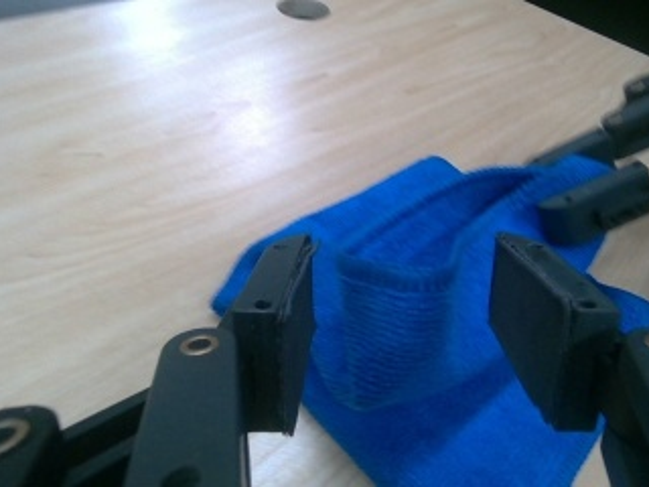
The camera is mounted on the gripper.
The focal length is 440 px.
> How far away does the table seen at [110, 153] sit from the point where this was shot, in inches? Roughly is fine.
About 10 in.
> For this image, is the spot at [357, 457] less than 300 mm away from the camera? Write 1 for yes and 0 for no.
1
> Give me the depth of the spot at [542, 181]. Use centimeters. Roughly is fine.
About 16 cm.
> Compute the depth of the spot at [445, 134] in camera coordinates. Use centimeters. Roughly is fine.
About 30 cm.
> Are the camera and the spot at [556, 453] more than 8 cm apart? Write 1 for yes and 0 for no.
1
